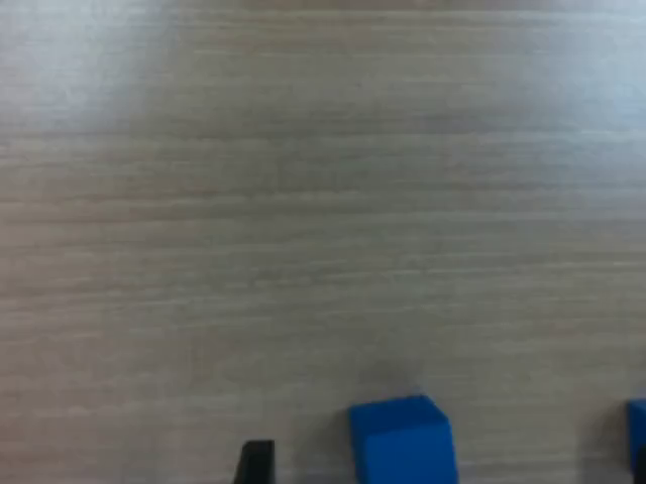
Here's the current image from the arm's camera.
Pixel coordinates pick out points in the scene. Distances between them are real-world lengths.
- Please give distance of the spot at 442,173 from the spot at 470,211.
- 0.015 m
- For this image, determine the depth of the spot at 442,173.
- 0.193 m
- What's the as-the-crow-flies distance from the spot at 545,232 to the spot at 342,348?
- 0.075 m
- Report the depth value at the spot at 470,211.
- 0.195 m
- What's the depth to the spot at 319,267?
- 0.191 m
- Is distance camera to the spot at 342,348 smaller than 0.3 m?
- Yes
